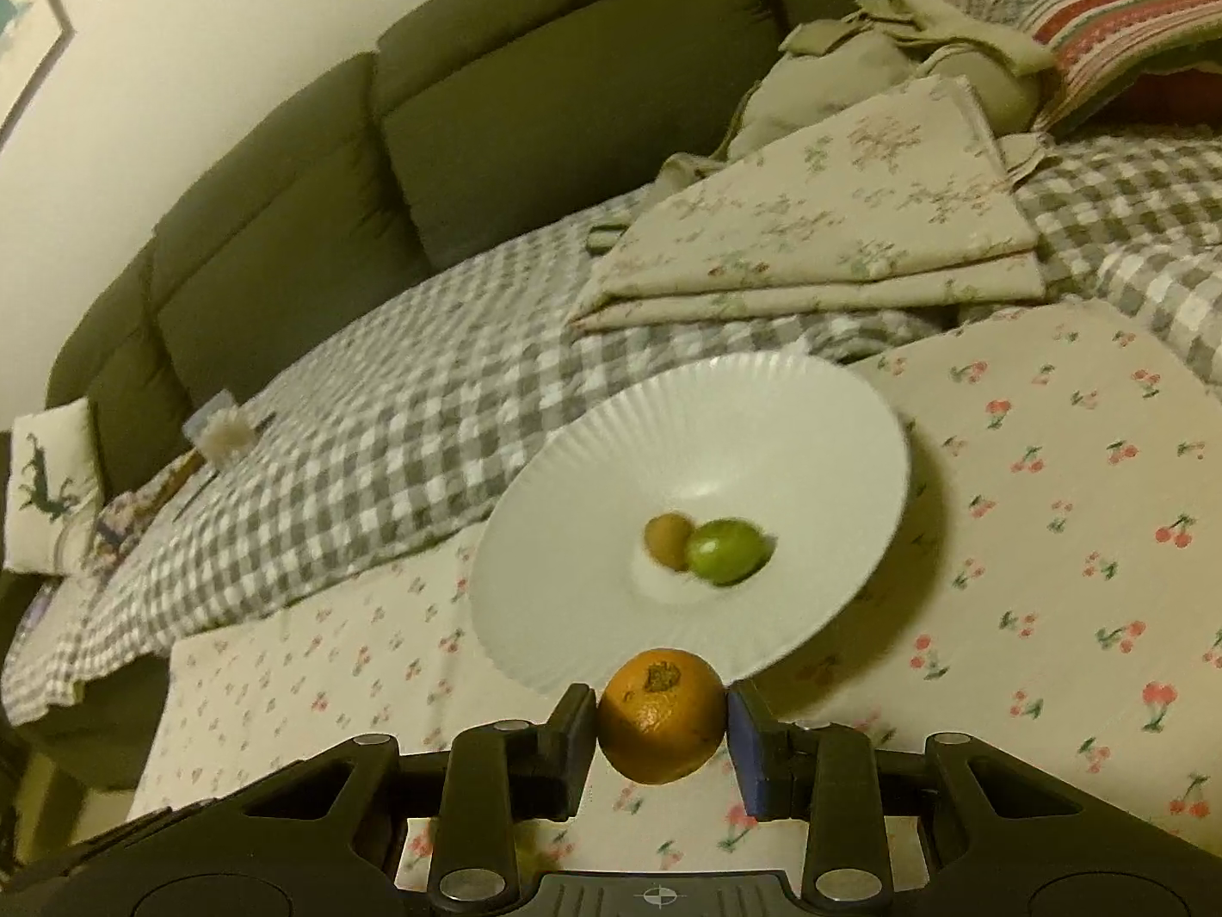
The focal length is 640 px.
Should the photographer's focus distance for the green lime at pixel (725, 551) be set farther or nearer compared with that for the small brownish round fruit at pixel (663, 710)?
farther
Towing the green lime and the small brownish round fruit at pixel (663, 710) away from the lens together, is the green lime the trailing one?
no
